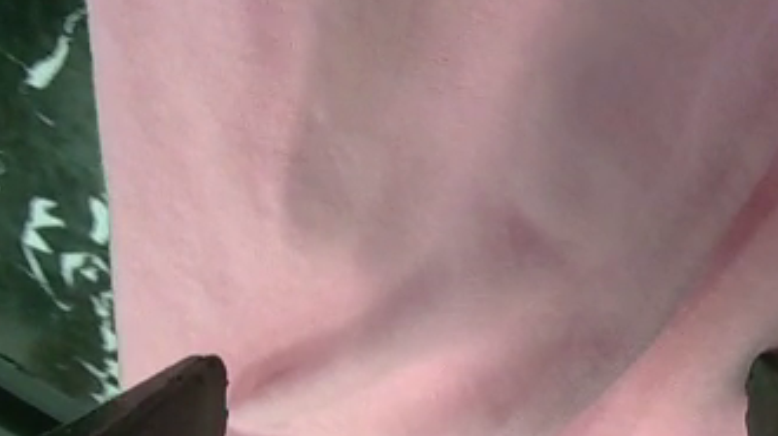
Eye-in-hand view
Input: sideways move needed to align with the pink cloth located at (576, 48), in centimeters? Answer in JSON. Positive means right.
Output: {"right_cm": 1.3}
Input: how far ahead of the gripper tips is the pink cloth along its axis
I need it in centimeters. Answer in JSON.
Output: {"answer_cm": 1.8}
